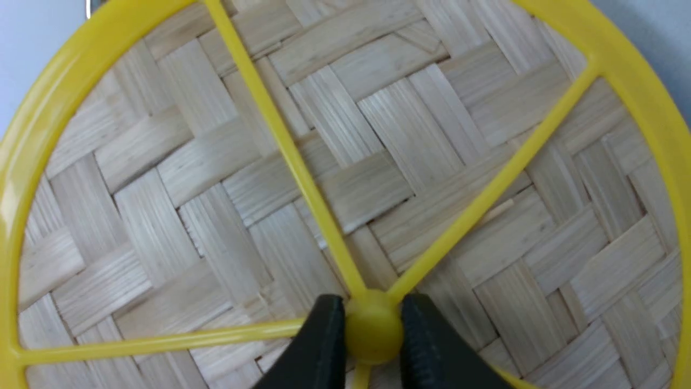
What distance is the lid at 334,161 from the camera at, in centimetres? Approx. 12.4 cm
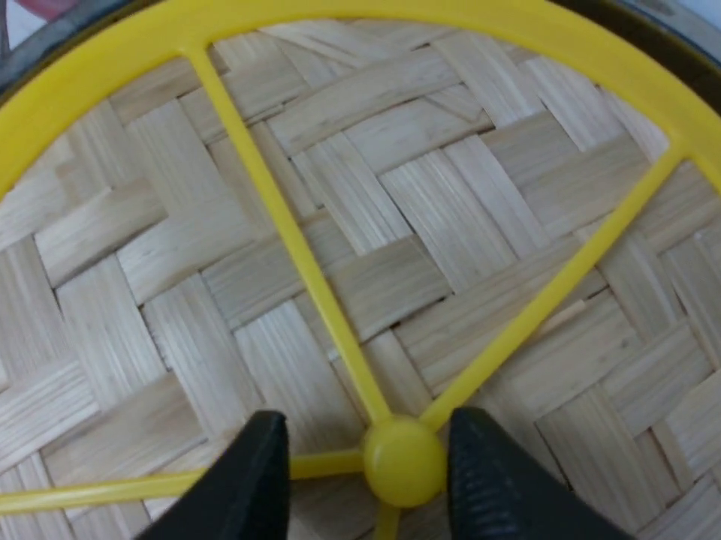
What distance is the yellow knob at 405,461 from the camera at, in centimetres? Approx. 11.4 cm
